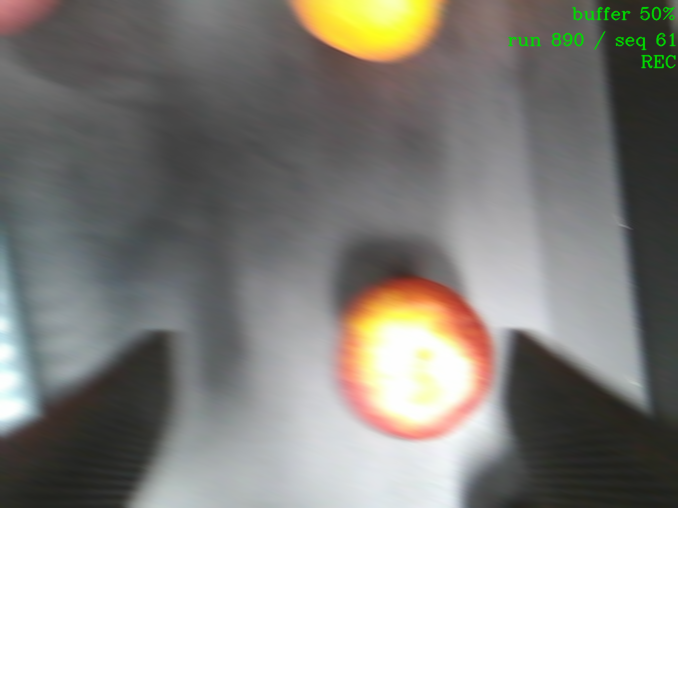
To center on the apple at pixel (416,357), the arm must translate right.
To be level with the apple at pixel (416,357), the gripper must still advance 7.2 cm.
